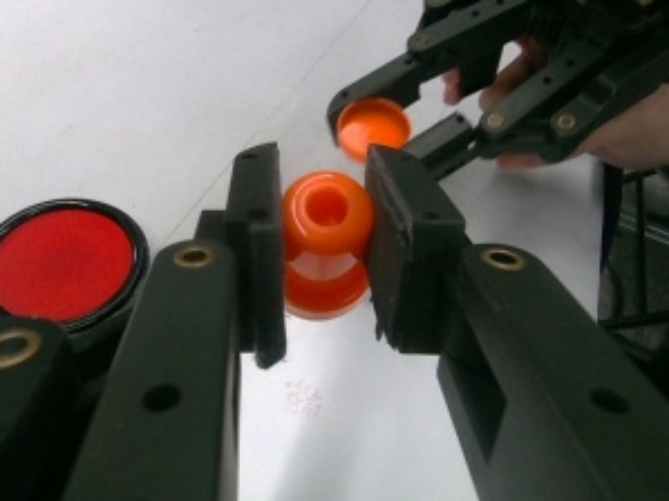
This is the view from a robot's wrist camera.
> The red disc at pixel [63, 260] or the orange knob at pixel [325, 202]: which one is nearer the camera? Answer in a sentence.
Weighing the red disc at pixel [63, 260] against the orange knob at pixel [325, 202] for camera distance, the nearer is the orange knob.
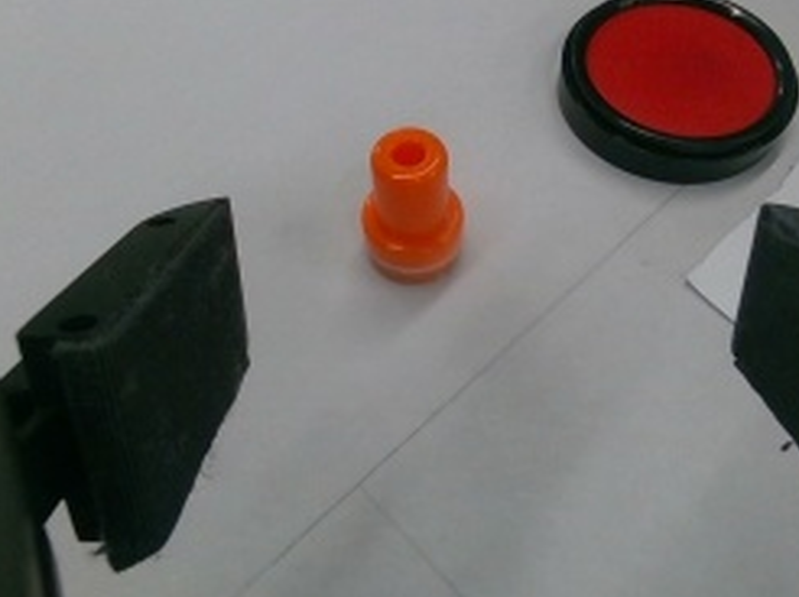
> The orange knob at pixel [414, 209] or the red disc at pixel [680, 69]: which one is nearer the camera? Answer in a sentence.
Weighing the orange knob at pixel [414, 209] against the red disc at pixel [680, 69] for camera distance, the nearer is the orange knob.
